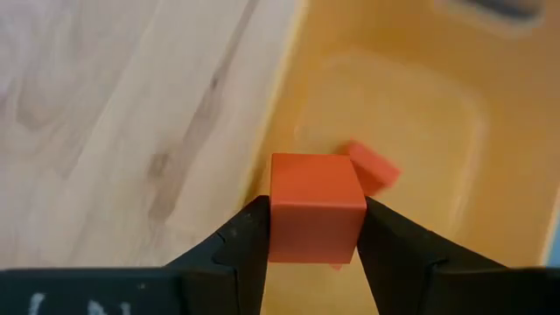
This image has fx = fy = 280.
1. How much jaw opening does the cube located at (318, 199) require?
2.9 centimetres
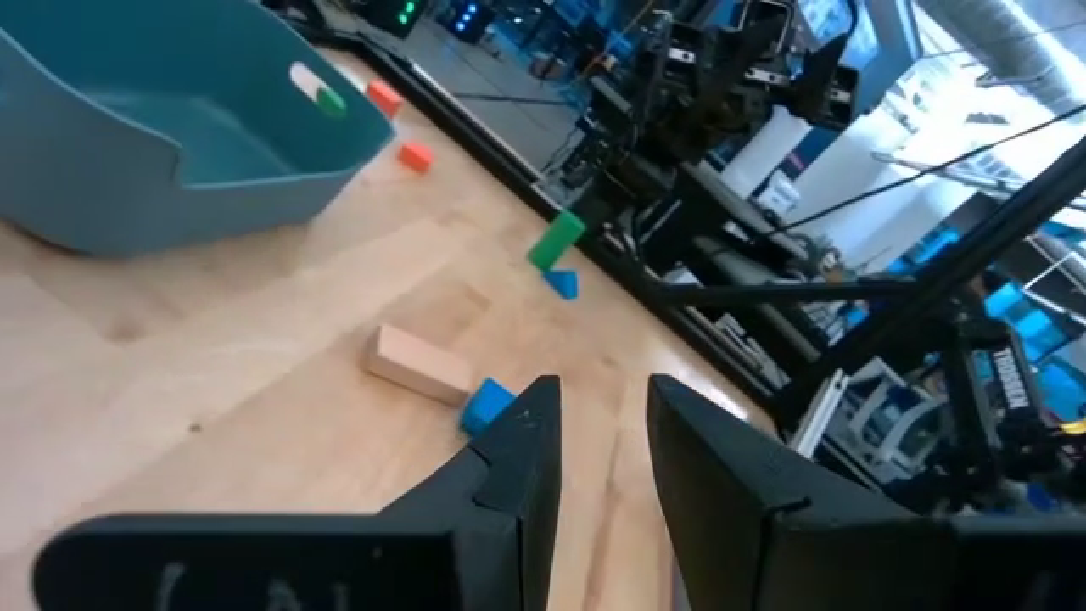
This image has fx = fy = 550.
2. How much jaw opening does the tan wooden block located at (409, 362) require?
2.9 centimetres
